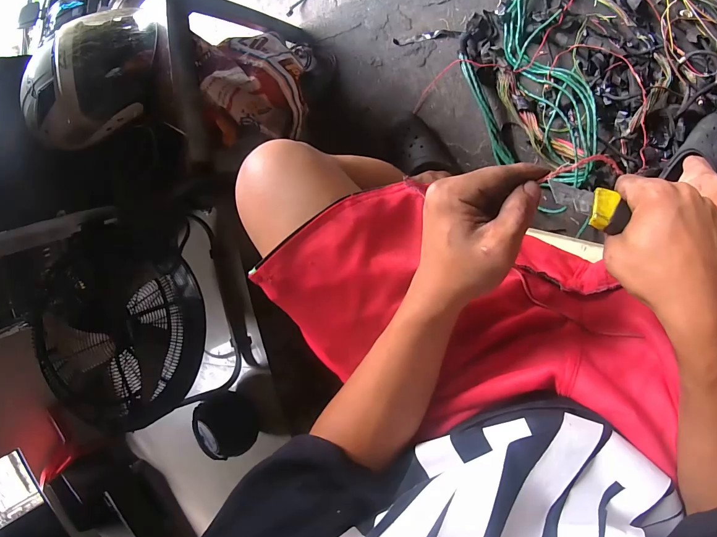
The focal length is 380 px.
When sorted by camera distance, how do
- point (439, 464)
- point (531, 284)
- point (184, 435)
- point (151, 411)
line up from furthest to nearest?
point (184, 435) → point (151, 411) → point (531, 284) → point (439, 464)

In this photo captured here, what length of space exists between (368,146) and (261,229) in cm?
63.5

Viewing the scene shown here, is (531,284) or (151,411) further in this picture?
(151,411)

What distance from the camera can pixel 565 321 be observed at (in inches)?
12.26

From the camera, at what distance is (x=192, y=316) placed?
1090 millimetres

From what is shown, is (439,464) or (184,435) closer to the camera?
(439,464)

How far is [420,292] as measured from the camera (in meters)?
0.264

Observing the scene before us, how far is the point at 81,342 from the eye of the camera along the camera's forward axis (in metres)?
0.781

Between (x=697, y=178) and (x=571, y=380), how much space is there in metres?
0.496

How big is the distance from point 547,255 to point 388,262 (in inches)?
6.46

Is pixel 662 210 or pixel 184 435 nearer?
pixel 662 210

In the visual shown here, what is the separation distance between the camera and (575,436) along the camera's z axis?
0.730 feet

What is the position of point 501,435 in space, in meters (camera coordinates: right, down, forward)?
(0.111, 0.127, 0.260)

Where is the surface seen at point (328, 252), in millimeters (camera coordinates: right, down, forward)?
(-25, -14, 318)

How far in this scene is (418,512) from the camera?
0.205m

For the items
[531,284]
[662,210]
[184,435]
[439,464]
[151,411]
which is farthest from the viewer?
[184,435]

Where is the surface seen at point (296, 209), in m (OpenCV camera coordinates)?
(-0.055, -0.053, 0.336)

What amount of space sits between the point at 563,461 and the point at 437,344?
0.131 meters

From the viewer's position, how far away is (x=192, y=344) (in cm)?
109.2

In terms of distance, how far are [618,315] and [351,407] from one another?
0.254 meters

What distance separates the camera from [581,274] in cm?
33.5

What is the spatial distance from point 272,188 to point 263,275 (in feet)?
0.278

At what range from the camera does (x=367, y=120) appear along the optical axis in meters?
0.900
